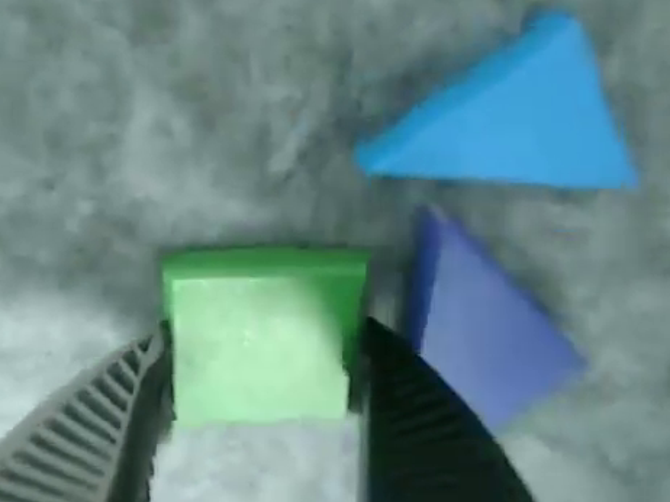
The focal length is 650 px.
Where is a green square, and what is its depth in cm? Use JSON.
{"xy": [264, 319], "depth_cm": 11.4}
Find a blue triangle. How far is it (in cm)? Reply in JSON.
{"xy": [483, 334], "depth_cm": 12.1}
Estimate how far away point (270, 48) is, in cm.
9.5
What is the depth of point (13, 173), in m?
0.101
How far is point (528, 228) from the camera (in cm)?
11.6
